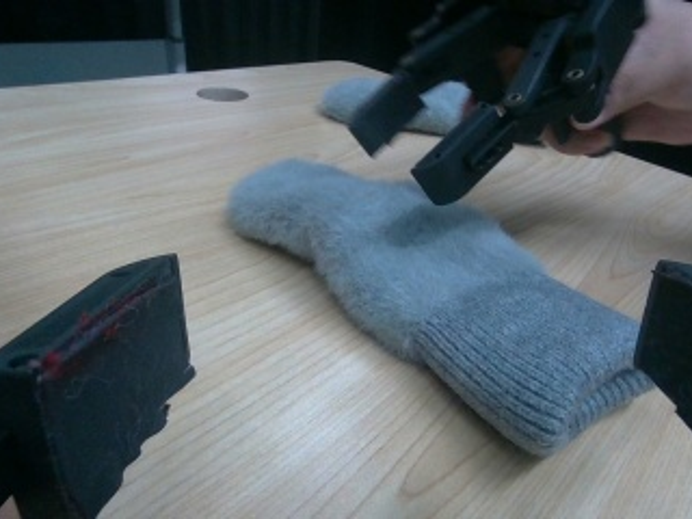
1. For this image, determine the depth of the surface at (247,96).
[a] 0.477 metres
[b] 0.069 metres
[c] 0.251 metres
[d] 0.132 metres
a
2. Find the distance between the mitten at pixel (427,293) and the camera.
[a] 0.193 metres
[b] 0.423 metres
a
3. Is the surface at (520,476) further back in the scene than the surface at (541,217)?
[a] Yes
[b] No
b
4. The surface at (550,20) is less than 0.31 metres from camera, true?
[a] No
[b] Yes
b
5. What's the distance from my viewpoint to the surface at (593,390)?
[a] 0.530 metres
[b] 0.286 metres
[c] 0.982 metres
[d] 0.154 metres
d
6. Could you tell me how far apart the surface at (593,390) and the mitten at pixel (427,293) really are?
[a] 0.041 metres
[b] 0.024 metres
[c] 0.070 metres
c
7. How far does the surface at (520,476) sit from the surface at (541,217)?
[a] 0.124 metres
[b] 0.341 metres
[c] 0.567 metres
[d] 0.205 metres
d
